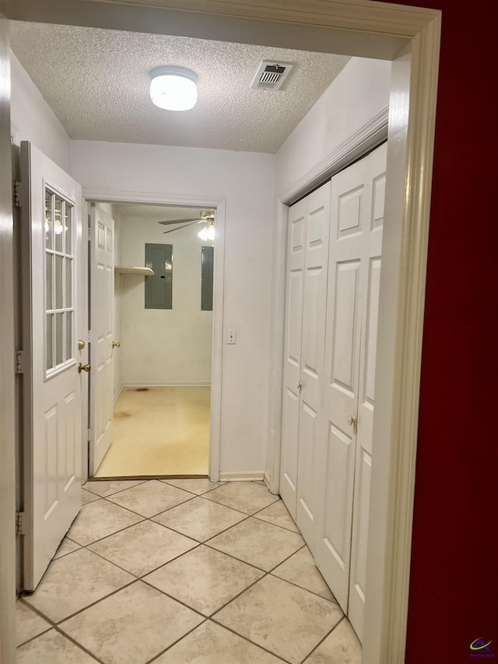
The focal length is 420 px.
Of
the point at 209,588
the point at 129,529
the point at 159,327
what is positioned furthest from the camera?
the point at 159,327

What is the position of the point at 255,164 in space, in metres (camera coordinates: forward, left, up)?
(3.06, -0.05, 1.22)

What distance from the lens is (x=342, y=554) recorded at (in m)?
1.89

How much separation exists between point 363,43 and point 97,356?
2748 mm

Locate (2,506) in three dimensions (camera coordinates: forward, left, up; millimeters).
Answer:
(1096, 644, -456)

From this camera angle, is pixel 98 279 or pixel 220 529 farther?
pixel 98 279

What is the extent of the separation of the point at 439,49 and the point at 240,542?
239 cm

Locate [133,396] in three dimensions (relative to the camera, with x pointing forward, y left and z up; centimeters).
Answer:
(563, 155, -87)

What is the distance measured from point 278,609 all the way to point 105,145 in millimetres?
2969

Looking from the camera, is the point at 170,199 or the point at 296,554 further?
the point at 170,199

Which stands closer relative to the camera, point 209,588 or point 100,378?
point 209,588

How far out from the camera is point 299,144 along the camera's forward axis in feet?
8.27

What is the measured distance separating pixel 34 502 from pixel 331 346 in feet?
5.16

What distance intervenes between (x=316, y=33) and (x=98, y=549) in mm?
2506

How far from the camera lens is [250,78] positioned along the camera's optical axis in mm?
1993

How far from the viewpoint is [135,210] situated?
5.52 m

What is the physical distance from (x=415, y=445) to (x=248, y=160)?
252 cm

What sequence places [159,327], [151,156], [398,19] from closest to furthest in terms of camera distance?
[398,19]
[151,156]
[159,327]

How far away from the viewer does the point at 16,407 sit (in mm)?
1896

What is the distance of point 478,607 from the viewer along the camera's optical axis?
1.18 metres

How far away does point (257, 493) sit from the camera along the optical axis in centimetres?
300

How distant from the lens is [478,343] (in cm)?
112

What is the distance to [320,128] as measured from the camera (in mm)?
2166
